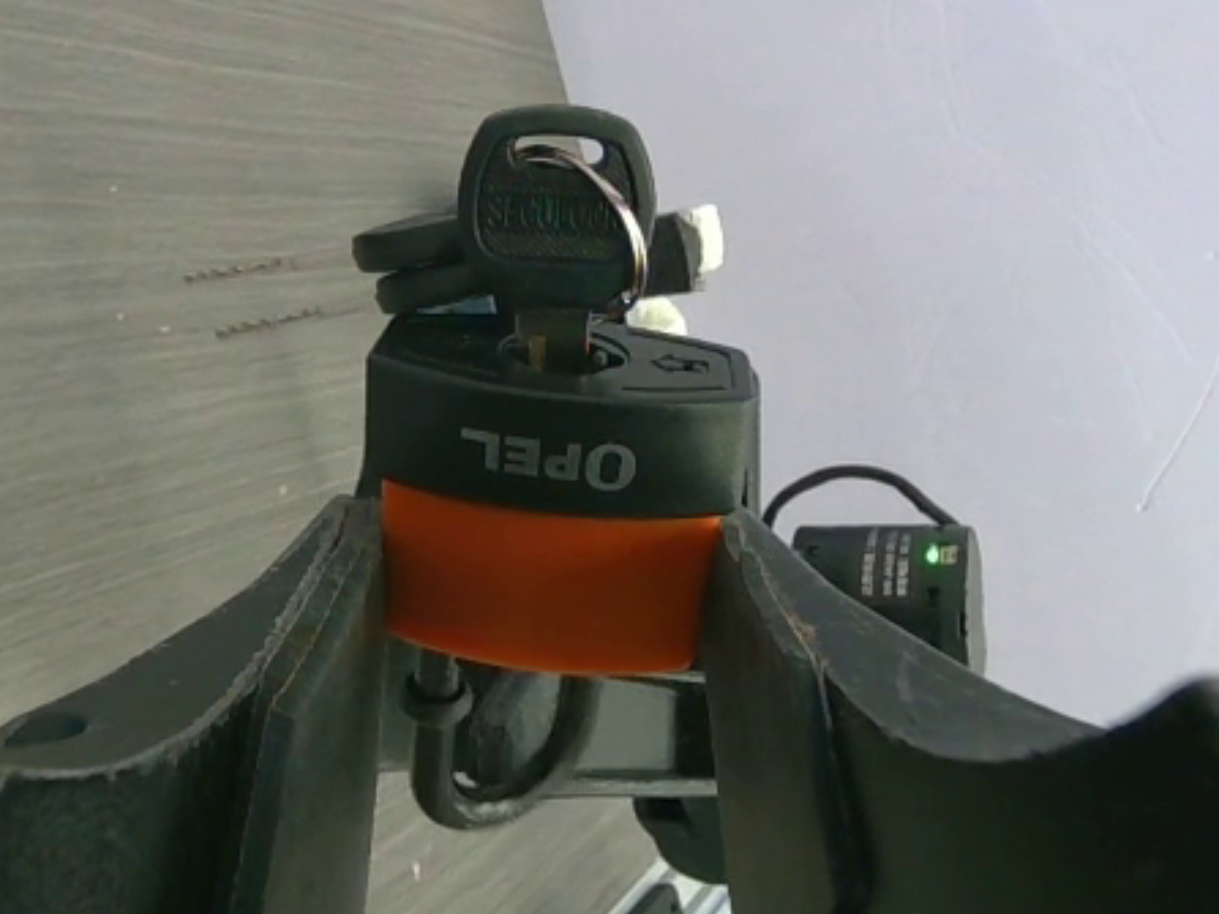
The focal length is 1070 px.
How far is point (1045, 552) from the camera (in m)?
0.73
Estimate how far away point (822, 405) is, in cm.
79.8
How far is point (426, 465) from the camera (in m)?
0.13
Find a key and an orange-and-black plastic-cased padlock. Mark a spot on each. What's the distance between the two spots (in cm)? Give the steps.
Key: pixel (554, 216), depth ≈ 12.0 cm
Orange-and-black plastic-cased padlock: pixel (554, 503), depth ≈ 12.3 cm
Difference across the image ≈ 3.2 cm
Depth difference = 12.3 − 12.0 = 0.3 cm
Distance = √(difference across the image² + depth difference²) = √(3.2² + 0.3²) = 3.2 cm
